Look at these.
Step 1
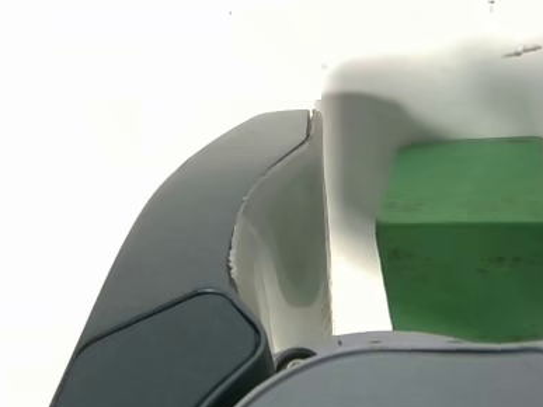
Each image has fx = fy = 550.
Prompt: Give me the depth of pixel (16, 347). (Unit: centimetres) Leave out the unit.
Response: 29.6

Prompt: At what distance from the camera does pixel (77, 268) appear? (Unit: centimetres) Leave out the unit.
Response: 23.7

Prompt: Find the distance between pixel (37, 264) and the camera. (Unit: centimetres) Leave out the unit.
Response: 24.6

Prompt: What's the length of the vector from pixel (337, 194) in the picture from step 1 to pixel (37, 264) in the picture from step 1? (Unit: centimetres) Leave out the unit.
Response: 14.7

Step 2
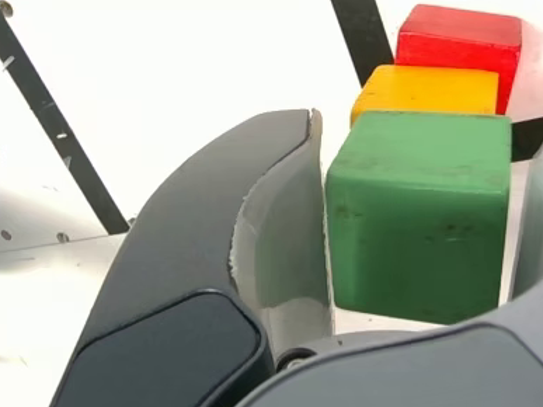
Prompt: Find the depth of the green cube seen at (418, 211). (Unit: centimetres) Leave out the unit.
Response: 10.4

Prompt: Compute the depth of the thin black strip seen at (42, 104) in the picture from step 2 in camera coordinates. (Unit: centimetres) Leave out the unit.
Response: 31.3

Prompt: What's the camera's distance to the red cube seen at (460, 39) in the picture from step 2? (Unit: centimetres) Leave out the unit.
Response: 17.1

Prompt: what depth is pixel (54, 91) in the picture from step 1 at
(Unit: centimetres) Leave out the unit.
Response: 18.5

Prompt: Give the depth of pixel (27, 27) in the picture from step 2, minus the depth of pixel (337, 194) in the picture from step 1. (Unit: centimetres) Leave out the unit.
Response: 12.0

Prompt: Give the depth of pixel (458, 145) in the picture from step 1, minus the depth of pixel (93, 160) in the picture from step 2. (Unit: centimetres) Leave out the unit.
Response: -18.2

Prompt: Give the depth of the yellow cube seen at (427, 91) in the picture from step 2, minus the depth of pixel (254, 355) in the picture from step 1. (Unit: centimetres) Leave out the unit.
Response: 9.6

